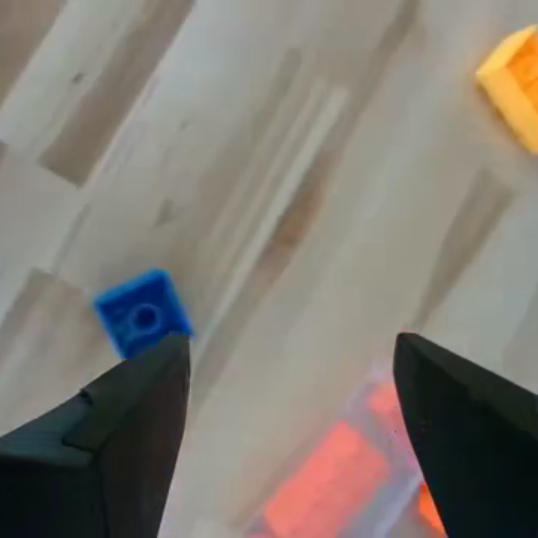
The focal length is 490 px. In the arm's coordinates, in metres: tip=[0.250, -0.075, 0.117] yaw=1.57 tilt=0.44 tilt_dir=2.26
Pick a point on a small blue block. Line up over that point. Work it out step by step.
Small blue block: pixel (141, 316)
Where the gripper would land: (185, 293)
Gap right in the picture ≈ -0.023 m
Gap up in the picture ≈ -0.007 m
Picture right, in the arm's axes = (cos(yaw), sin(yaw)) = (cos(1.57), sin(1.57)) = (0.001, 1.000)
Picture up, in the arm's axes = (-sin(yaw), cos(yaw)) = (-1.000, 0.001)
Move = gap right × picture right + gap up × picture up = -0.023 × (0.001, 1.000) + (-0.007) × (-1.000, 0.001) = (0.007, -0.023) m
New position = tip + move = (0.250, -0.075) + (0.007, -0.023) = (0.257, -0.098) m
Distance to move = √(0.007² + (-0.023)²) = 0.024 m
Lined up before moving (within 0.02 m)? 0.024 ≥ 0.02, so no
